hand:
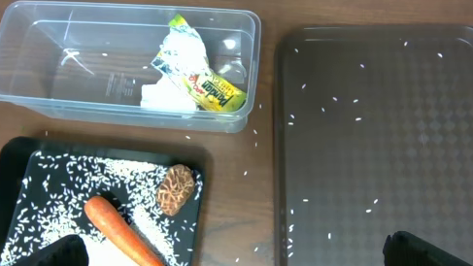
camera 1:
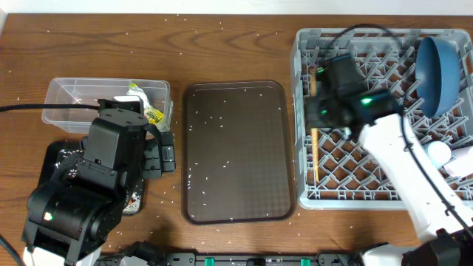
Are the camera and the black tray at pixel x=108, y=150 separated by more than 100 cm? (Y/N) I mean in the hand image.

N

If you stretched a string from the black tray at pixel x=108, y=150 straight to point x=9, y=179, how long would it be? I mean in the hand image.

13 cm

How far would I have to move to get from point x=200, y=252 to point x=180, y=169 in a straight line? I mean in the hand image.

11 cm

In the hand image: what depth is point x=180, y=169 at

40 cm

